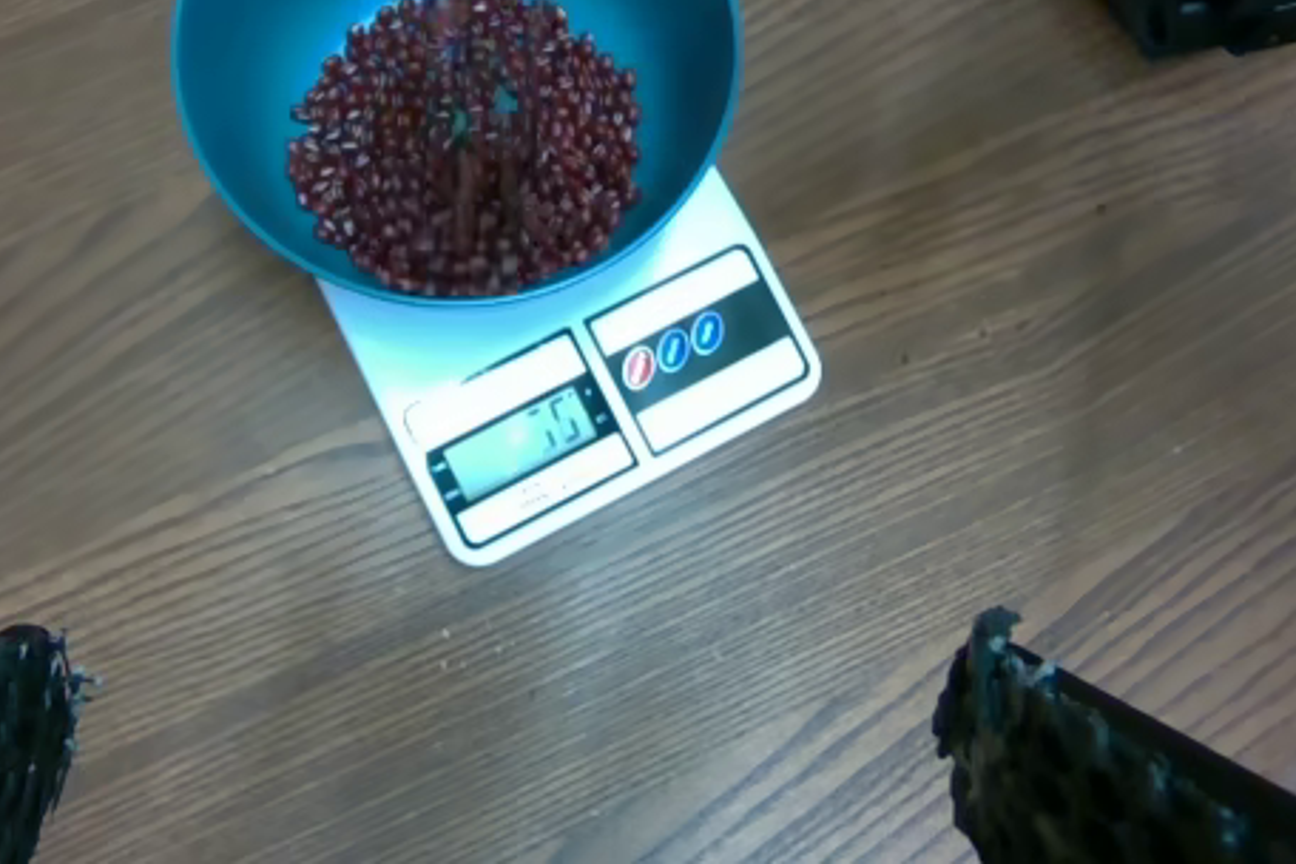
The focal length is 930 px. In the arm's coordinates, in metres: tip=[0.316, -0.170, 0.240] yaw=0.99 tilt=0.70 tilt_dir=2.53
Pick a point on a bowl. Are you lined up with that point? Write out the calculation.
Bowl: at (240, 12)
Going straight down, the gripper lands at: (497, 613)
Gap right in the picture ~ -0.086 m
Gap up in the picture ~ 0.189 m
Picture right, in the arm's axes = (cos(yaw), sin(yaw)) = (cos(0.99), sin(0.99)) = (0.549, 0.836)
Picture up, in the arm's axes = (-sin(yaw), cos(yaw)) = (-0.836, 0.549)
Move = gap right * picture right + gap up * picture up = -0.086 * (0.549, 0.836) + 0.189 * (-0.836, 0.549) = (-0.205, 0.032) m
Target = tip + move = (0.316, -0.170) + (-0.205, 0.032) = (0.111, -0.138) m
Length of the move = sqrt((-0.205)**2 + 0.032**2) = 0.207 m
Lined up (within 0.02 m)? 0.207 >= 0.02, so no
